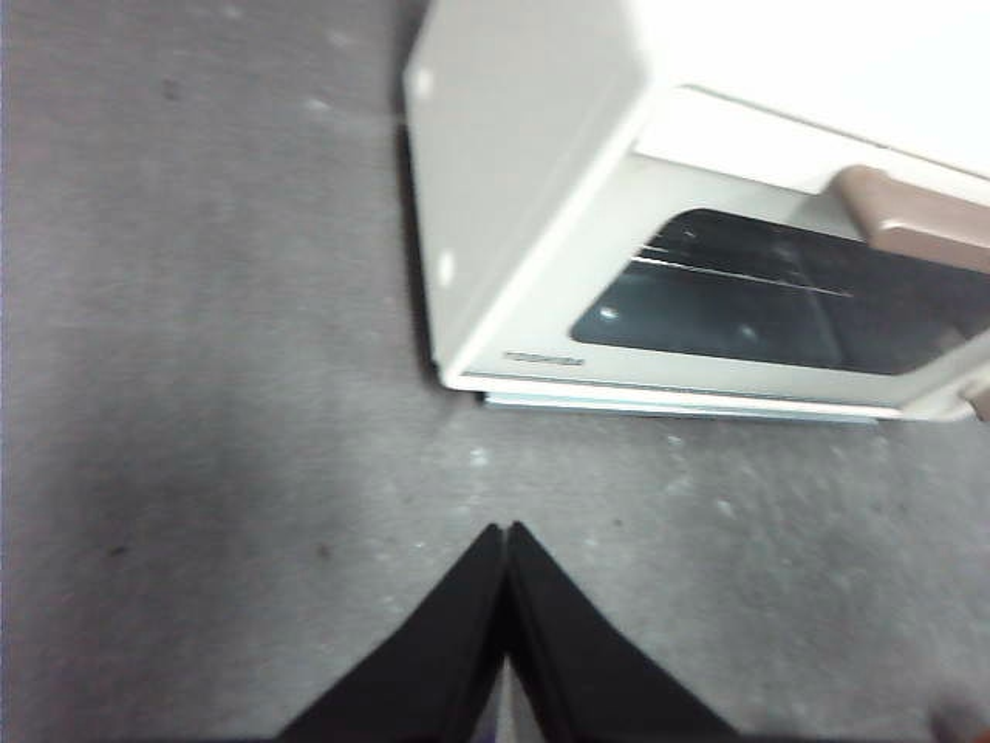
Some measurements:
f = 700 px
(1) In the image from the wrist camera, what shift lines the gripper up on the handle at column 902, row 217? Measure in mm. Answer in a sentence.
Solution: Pointing the fingers straight at the handle at column 902, row 217 calls for a shift of 123 mm right and 39 mm up.
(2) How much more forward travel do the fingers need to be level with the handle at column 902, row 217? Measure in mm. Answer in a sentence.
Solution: Looking down the gripper's axis, the fingertips are behind the handle at column 902, row 217 by 119 mm.
